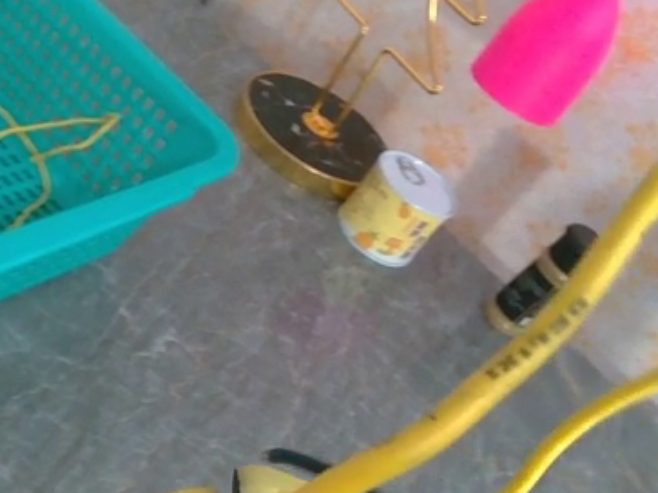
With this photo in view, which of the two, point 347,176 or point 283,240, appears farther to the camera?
point 347,176

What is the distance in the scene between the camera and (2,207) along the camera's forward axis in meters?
0.415

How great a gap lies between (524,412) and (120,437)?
328mm

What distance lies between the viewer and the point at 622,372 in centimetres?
71.1

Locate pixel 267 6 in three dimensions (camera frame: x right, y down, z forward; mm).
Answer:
(-70, -269, 796)

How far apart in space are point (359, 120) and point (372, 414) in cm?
33.4

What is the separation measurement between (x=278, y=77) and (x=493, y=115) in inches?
8.18

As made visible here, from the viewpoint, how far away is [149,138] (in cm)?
42.3

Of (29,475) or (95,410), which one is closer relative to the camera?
(29,475)

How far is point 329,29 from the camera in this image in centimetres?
76.6

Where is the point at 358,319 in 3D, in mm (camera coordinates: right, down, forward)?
(20, 54, 534)

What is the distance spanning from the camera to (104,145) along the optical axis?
1.432 feet

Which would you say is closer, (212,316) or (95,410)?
(95,410)

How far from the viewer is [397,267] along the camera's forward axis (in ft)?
1.995

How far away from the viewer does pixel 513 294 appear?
610mm

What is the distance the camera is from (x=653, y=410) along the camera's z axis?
0.700 metres

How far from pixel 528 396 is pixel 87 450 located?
362 millimetres
